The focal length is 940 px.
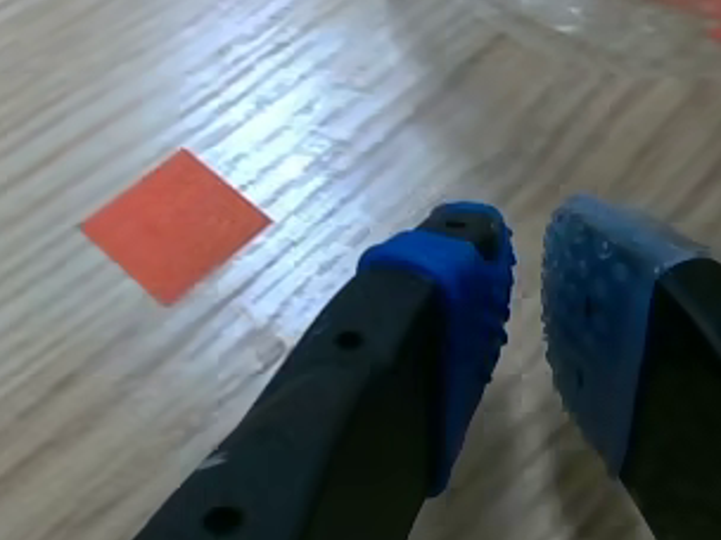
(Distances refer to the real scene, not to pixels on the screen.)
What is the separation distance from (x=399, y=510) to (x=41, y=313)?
0.205 ft

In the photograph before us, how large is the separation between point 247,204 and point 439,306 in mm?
49

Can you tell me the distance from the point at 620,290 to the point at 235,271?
0.189ft

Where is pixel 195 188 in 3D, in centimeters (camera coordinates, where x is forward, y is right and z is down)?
(14.4, -2.5, -1.3)

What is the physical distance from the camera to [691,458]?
94 millimetres

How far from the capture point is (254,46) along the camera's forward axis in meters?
0.16

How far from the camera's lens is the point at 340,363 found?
0.09 meters

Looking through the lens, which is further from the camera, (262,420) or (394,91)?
(394,91)

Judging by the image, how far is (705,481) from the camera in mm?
92

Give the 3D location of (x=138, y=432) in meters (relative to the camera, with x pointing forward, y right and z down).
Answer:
(0.127, -0.029, 0.021)

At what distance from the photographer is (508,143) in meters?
0.15

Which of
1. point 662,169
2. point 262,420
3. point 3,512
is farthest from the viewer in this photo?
point 662,169

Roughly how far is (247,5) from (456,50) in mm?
37

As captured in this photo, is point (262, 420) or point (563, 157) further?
point (563, 157)

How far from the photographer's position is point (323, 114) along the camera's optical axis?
14.9 cm

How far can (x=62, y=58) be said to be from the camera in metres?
0.15

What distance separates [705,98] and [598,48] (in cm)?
2.0

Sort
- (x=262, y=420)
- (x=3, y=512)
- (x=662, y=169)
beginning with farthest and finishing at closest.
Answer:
(x=662, y=169) > (x=3, y=512) > (x=262, y=420)

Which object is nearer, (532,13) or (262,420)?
(262,420)

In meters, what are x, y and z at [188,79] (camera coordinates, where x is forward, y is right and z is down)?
(0.153, -0.028, -0.031)

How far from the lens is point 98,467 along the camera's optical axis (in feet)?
0.41

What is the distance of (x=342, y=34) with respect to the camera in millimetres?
157
